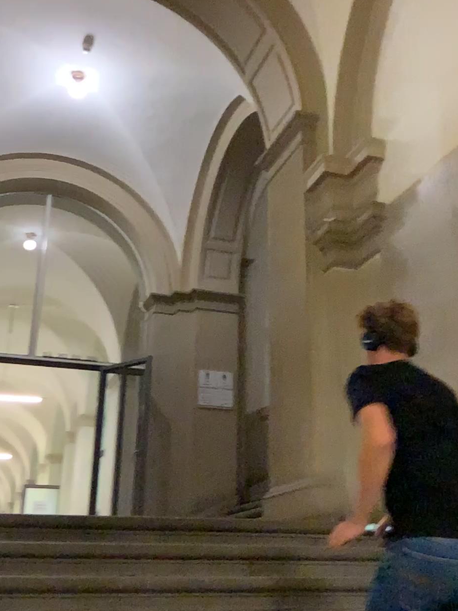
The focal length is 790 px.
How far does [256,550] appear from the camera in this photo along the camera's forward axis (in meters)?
4.26

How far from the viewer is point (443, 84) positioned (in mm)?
4744

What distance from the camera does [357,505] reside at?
230cm

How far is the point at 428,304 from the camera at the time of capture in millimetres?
4677

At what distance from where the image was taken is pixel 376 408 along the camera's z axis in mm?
2380

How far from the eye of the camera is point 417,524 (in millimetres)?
2324

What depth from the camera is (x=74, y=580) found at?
368 centimetres

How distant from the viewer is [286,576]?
4.01 m
